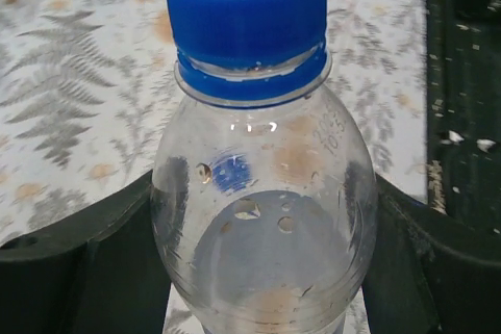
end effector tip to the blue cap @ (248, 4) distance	9.2 cm.
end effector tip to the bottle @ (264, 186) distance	6.4 cm.
